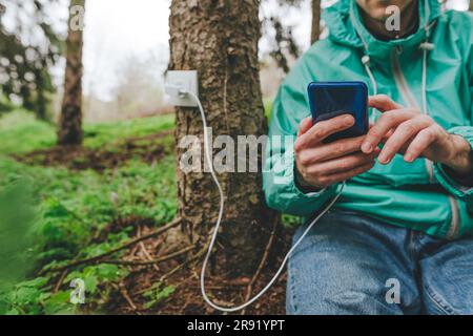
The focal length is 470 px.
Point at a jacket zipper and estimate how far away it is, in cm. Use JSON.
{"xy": [429, 164], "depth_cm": 78.1}
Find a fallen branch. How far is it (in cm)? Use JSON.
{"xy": [117, 249], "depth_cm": 96.8}
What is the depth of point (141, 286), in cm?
93.8
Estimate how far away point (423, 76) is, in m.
0.832
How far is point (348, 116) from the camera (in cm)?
64.7
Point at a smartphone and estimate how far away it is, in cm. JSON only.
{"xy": [340, 105], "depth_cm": 64.8}
